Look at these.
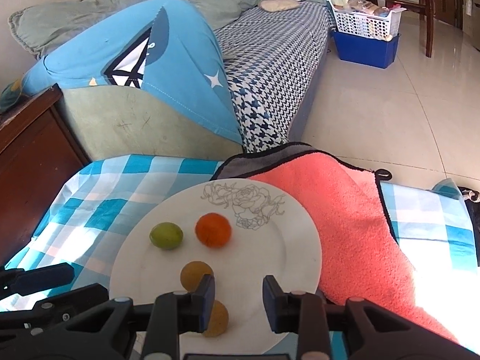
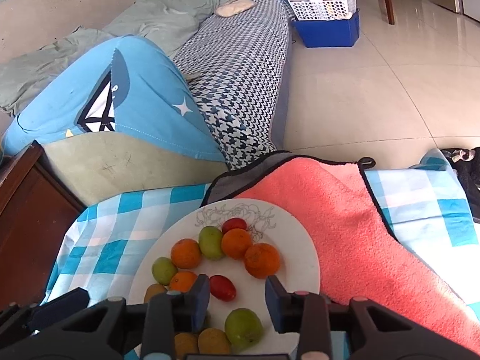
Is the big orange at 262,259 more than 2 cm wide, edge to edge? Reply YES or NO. YES
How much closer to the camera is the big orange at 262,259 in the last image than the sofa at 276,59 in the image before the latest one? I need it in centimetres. 33.3
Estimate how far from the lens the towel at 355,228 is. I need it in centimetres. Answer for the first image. 20.5
